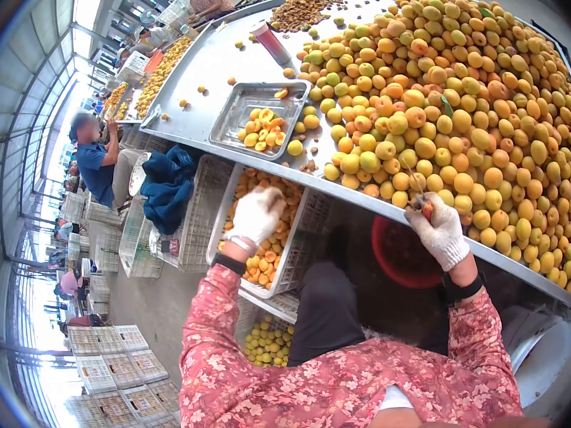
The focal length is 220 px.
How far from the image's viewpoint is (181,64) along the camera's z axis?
1157 mm

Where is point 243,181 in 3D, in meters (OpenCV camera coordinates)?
(-0.169, -0.132, 0.866)

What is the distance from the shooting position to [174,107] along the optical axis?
1.027 metres

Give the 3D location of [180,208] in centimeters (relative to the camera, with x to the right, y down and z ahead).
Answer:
(-41.5, -2.0, 79.8)

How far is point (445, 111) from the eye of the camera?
324 millimetres

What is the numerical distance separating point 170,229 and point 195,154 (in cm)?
33.3

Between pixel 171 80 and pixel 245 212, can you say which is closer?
pixel 245 212

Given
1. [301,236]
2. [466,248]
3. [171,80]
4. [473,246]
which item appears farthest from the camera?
[171,80]

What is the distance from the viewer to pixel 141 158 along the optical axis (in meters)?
1.203

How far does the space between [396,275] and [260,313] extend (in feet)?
2.143

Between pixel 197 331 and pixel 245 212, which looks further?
pixel 245 212

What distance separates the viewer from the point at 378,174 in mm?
435

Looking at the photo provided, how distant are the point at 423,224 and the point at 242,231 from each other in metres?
0.305

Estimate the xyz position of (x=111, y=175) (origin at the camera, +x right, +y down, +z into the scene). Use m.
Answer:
(-1.310, -0.288, 1.236)

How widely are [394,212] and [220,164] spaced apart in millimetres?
784

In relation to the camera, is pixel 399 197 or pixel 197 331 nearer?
pixel 197 331

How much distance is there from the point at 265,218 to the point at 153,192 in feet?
2.133

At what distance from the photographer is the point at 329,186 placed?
462mm

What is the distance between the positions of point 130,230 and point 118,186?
0.347m

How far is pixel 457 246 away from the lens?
0.250 meters

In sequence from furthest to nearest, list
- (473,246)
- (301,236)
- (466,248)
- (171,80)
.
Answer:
1. (171,80)
2. (301,236)
3. (473,246)
4. (466,248)

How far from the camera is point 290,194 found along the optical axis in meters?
0.781

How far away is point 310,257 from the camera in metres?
0.854
